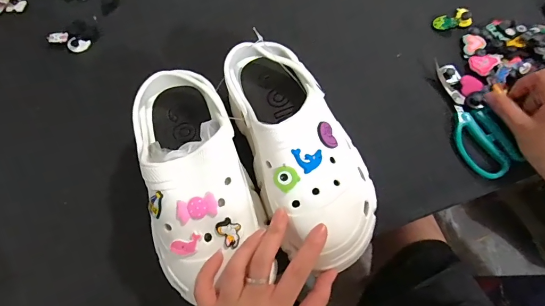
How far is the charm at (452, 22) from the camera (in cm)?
46.5
